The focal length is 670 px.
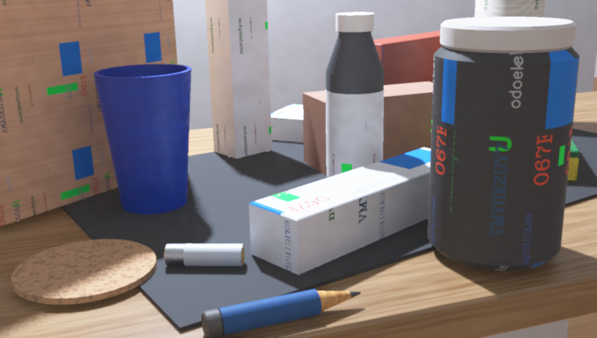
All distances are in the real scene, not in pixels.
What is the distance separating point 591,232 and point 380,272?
0.170 meters

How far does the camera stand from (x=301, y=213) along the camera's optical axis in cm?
41.6

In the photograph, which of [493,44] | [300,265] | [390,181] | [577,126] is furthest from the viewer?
[577,126]

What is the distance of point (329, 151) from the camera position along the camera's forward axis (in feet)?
1.802

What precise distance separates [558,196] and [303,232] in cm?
15.8

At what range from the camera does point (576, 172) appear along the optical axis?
580mm

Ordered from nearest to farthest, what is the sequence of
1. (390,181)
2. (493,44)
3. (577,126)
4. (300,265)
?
(493,44) → (300,265) → (390,181) → (577,126)

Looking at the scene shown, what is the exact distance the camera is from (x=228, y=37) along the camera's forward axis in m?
0.645

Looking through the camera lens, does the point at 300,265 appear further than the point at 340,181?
No

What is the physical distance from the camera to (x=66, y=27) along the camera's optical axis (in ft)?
1.735

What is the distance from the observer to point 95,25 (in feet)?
1.806

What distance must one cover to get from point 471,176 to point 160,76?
0.236m

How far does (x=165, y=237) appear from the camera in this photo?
482 mm

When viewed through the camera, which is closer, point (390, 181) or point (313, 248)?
point (313, 248)

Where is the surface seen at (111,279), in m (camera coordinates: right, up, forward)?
(-0.115, -0.068, 0.409)

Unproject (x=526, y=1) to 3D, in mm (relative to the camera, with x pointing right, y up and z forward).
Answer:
(248, 181, 725)

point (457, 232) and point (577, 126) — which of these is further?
point (577, 126)

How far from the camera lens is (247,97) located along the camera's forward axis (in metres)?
0.672

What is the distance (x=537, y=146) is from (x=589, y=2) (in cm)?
100.9

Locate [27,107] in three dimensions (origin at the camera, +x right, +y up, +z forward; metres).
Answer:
(-0.208, 0.047, 0.512)

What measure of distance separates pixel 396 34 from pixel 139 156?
2.413 ft

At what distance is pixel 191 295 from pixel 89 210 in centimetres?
18.4

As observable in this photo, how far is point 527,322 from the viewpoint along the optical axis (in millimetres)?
405
